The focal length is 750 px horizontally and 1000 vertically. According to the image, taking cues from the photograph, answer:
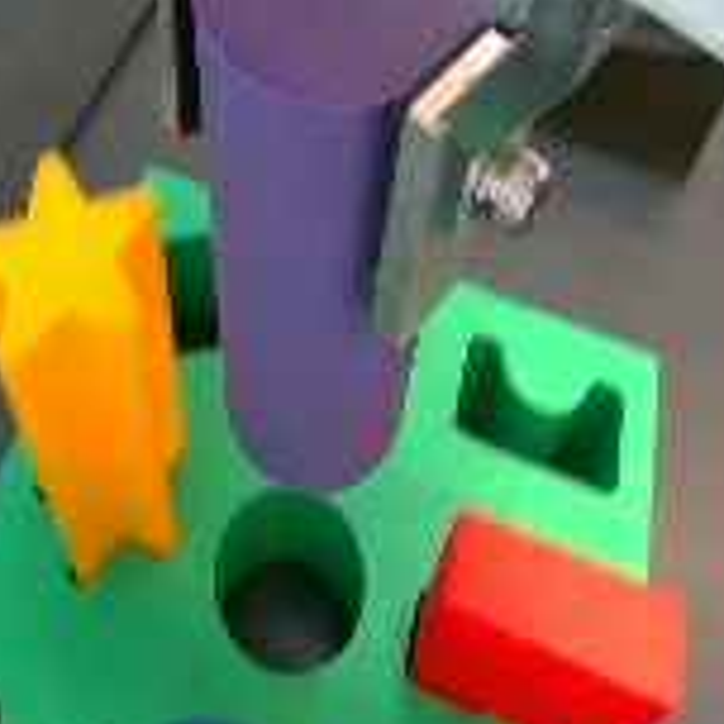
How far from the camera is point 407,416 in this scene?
11.62 inches

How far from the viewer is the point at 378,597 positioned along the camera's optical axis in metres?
0.26

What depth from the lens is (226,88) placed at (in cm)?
12.5

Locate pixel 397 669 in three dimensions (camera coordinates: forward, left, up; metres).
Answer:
(0.252, -0.011, -0.076)

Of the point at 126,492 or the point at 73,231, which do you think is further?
the point at 126,492

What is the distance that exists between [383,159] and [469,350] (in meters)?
0.20

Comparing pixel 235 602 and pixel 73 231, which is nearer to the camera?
pixel 73 231

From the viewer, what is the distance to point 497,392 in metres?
0.32

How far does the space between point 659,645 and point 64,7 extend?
0.38 meters

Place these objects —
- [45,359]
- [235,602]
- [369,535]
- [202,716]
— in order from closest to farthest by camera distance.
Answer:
[45,359]
[202,716]
[369,535]
[235,602]

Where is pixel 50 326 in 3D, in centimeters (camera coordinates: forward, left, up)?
(17.4, 7.6, 0.7)

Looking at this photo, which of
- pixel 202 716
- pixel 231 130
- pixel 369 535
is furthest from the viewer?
pixel 369 535

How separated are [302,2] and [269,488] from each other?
0.17 m

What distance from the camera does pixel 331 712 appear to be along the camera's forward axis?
24.3 centimetres

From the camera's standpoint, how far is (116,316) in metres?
0.18

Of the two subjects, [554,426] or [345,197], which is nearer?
[345,197]

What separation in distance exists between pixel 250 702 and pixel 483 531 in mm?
87

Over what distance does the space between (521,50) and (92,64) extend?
368 mm

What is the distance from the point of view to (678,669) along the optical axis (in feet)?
0.69

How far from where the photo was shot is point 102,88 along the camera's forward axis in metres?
0.43

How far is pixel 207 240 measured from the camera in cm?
32.7

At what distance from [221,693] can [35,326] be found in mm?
115

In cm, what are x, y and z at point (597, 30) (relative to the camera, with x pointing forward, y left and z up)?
(10.3, -3.1, 3.3)
